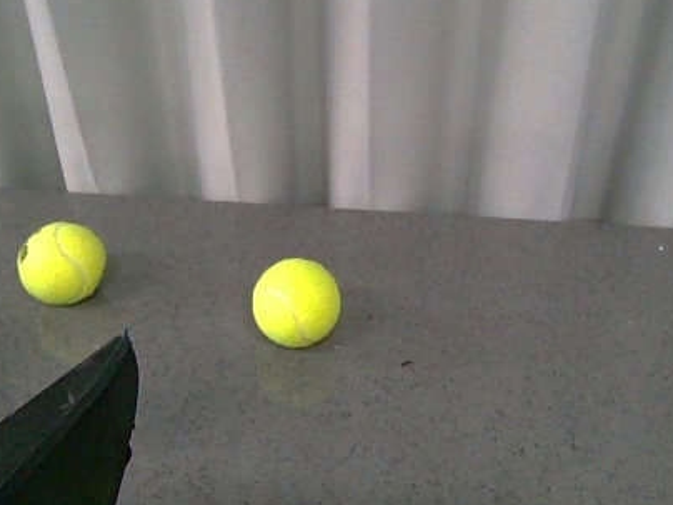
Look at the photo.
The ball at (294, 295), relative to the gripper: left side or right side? left
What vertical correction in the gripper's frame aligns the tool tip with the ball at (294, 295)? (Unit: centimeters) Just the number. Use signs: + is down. 23.3
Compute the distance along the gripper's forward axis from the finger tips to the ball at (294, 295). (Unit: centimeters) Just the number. 32.2
